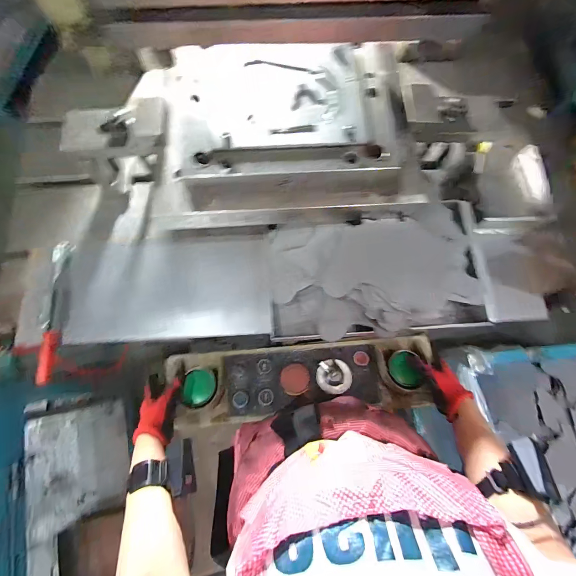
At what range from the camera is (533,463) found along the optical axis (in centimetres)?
38.1

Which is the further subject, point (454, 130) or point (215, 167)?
point (454, 130)

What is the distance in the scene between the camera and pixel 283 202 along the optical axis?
0.514 meters

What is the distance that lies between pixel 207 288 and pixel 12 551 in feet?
2.246

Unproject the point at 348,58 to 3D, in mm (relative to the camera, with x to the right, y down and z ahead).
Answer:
(99, -376, 507)

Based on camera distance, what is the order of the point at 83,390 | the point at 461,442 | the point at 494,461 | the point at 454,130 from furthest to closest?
the point at 83,390 → the point at 454,130 → the point at 461,442 → the point at 494,461

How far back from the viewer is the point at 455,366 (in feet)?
3.151

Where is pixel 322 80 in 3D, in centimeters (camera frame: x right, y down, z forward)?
(5.6, -33.6, 50.0)

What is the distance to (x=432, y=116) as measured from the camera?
527 mm

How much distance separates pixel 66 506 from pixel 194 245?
1.271m

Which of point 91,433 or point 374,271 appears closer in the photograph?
point 374,271

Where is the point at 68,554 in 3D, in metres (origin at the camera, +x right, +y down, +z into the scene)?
(-0.780, 0.947, 1.103)

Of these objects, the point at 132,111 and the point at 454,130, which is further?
the point at 454,130

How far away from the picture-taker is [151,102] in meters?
0.508

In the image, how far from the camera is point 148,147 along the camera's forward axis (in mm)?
520

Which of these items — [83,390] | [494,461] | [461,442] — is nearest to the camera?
[494,461]

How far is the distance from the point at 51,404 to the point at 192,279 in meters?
1.161

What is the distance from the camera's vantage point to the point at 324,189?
1.647ft

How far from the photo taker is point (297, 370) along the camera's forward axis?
0.622 meters

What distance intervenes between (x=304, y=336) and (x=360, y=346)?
0.164 metres

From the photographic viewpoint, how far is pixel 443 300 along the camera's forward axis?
0.542 metres

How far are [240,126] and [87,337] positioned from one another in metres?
0.467

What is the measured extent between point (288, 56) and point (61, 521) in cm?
165.6
